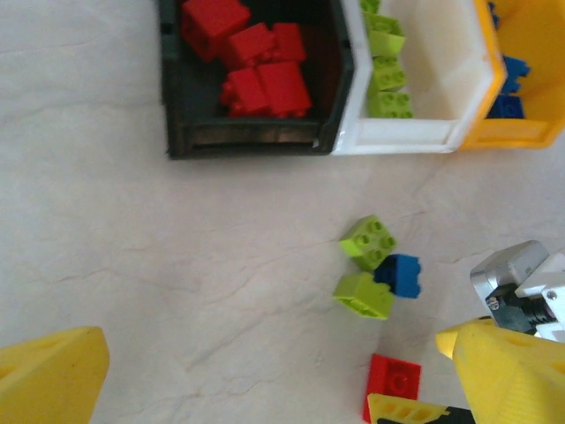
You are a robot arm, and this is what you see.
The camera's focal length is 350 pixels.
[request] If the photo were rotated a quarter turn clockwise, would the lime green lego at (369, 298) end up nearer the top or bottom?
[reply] bottom
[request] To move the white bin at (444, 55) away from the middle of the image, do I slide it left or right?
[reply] right
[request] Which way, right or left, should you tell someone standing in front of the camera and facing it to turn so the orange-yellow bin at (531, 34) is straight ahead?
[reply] left
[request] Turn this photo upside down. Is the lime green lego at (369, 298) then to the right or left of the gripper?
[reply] left
